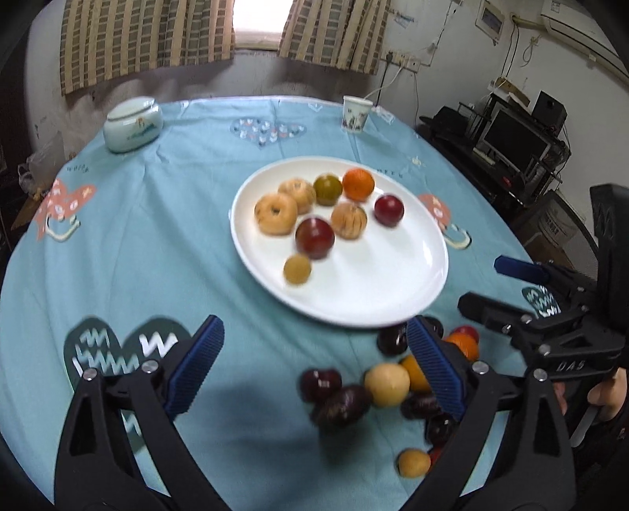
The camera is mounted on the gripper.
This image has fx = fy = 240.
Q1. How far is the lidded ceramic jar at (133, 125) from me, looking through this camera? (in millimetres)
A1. 305

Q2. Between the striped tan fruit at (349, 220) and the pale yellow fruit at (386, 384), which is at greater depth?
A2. striped tan fruit

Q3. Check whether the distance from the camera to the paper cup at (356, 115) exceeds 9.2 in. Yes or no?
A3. Yes.

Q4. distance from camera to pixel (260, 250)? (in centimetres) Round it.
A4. 24

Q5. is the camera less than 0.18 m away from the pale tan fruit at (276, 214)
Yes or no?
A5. No.

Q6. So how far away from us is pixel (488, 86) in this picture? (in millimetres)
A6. 931

